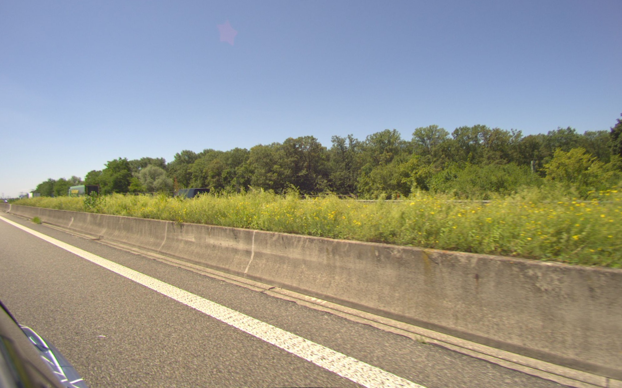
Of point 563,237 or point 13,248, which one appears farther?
point 13,248

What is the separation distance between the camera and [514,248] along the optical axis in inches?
136

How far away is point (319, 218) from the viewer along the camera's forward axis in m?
5.76

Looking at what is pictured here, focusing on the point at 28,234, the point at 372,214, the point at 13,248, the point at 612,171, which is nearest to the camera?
the point at 372,214

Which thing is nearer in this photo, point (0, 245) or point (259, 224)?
point (259, 224)

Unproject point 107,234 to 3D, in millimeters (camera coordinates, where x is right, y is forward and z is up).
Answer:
(-6993, 11371, -1431)

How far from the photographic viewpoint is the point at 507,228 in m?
3.65

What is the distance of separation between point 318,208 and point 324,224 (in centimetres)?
56

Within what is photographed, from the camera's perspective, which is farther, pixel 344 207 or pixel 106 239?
pixel 106 239

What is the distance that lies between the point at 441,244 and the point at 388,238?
0.73 m

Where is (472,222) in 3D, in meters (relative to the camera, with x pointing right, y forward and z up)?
(1.96, 3.81, -0.35)

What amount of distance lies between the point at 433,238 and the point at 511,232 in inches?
32.9

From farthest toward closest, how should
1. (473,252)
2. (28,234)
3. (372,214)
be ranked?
(28,234) → (372,214) → (473,252)

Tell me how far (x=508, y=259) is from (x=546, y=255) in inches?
15.9

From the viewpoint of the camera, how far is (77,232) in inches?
548

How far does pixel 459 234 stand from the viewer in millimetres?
4032

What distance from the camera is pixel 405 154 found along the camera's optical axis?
35.4 m

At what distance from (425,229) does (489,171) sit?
2736 centimetres

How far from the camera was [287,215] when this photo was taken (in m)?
6.49

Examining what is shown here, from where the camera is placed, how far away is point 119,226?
10827 millimetres

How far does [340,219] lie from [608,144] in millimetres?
65423

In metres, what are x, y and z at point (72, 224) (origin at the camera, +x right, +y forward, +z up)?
(-10.99, 15.19, -1.46)

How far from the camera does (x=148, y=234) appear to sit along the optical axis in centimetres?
920
